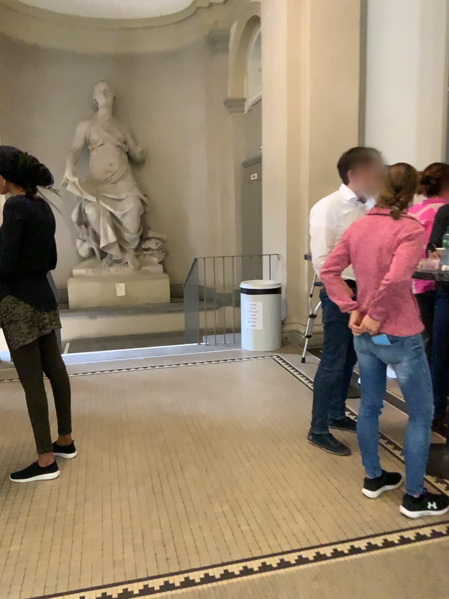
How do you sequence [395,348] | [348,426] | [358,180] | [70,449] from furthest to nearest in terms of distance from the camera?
[348,426]
[70,449]
[358,180]
[395,348]

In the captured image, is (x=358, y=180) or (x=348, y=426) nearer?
(x=358, y=180)

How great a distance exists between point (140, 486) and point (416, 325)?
163 centimetres

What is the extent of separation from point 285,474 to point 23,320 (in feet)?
5.36

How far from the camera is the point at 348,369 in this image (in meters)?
3.01

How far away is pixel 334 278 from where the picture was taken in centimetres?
243

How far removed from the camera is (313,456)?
2939mm

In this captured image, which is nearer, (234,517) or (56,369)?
(234,517)

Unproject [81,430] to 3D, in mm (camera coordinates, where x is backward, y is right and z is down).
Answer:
(-3367, -972, 898)

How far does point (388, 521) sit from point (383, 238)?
1.30 m

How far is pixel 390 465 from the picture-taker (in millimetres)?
2777

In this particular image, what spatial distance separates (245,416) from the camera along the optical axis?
11.7ft

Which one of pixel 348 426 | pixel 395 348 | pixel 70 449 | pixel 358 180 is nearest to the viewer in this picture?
pixel 395 348

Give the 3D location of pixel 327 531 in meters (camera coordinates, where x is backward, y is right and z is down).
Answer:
(-2.25, 0.46, 1.05)

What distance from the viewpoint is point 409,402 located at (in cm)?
234

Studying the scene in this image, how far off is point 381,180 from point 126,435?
222cm

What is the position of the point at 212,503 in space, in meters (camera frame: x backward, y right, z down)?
(-2.48, -0.06, 1.02)

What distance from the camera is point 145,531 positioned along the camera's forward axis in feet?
7.45

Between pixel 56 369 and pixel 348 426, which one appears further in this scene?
pixel 348 426

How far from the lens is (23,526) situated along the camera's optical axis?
2322 millimetres

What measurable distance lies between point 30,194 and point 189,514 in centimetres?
180

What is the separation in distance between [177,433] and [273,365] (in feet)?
5.34

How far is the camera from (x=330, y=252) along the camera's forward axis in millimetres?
2441
